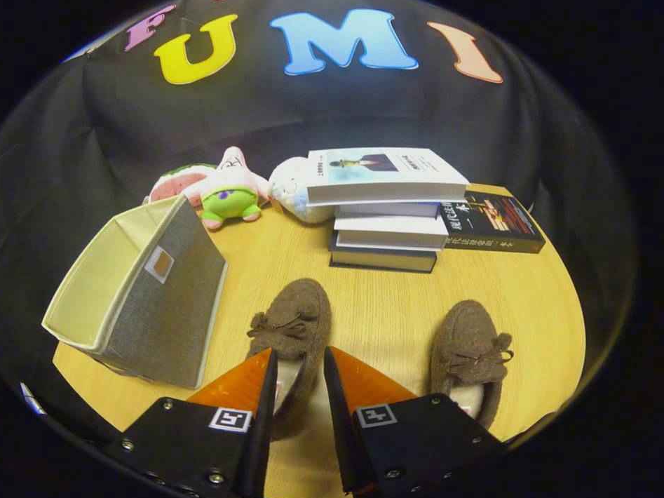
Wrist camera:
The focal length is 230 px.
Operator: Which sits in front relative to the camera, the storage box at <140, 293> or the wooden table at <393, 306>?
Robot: Looks like the storage box.
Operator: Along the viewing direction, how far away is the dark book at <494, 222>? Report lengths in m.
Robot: It's about 0.371m away.
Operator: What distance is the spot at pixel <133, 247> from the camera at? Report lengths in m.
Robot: It's about 0.326m away.
